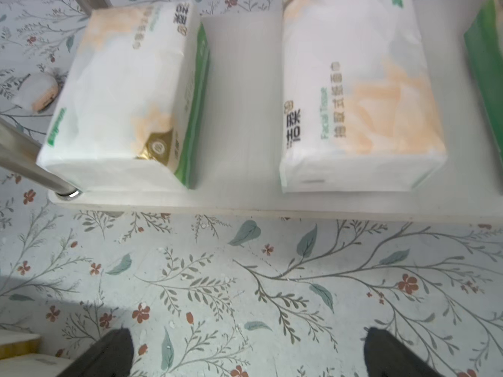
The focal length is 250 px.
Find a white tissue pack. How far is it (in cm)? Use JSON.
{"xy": [362, 125], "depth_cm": 13.8}
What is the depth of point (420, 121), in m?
0.135
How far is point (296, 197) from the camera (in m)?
0.192
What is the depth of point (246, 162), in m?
0.207
